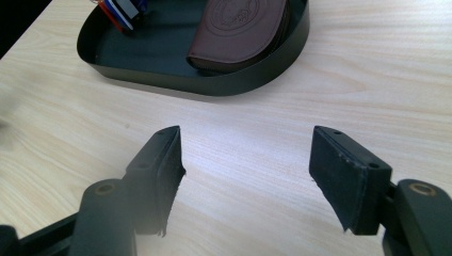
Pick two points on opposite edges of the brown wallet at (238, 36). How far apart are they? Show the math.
Physical size ≈ 8.4 cm
Endpoints: (194, 36), (283, 36)
Size in pixels = 283 - 194 = 89 px
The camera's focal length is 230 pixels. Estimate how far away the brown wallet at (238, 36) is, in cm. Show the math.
Depth = focal length · physical size / size in pixels = 230 · 8.4 / 89 = 21.7 cm
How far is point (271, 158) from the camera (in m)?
0.178
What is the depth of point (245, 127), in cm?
19.7
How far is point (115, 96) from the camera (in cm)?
27.3
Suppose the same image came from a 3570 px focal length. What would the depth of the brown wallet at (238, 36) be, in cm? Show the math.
Depth = focal length · physical size / size in pixels = 3570 · 8.4 / 89 = 336.9 cm
